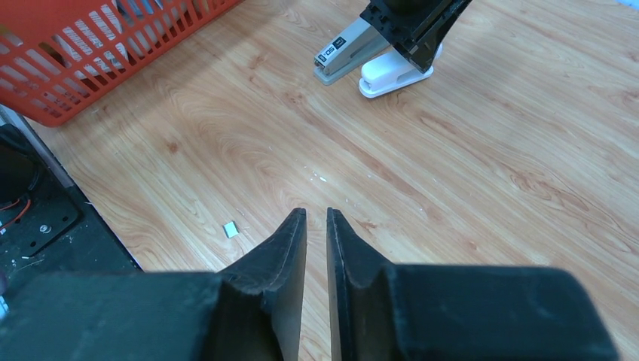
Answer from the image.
Question: How big is the sideways gap from the hand to the tiny pale scrap located at <230, 229>, and which way in millimetres? Number only. Use signs: + is right.
Answer: -90

